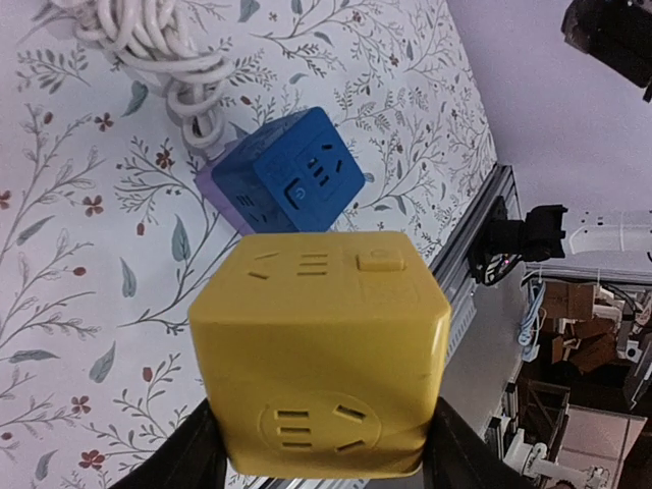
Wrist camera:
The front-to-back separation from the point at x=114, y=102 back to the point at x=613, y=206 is 38.6 cm.
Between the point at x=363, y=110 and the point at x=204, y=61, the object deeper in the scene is the point at x=363, y=110.
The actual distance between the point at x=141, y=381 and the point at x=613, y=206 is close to 86.6 cm.
